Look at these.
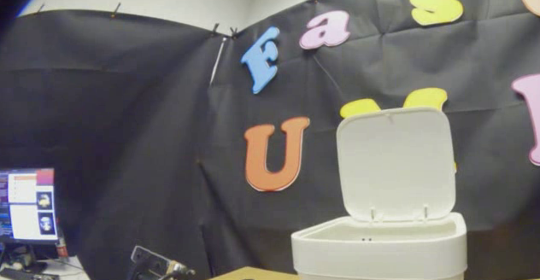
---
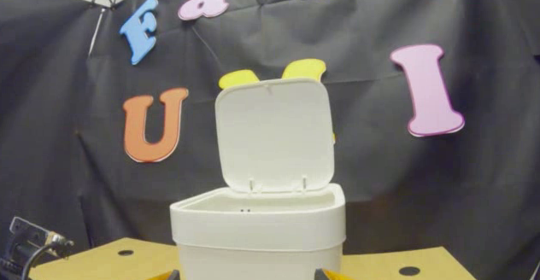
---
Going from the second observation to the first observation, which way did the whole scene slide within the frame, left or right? right
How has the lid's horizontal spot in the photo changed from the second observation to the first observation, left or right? right
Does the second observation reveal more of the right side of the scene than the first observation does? yes
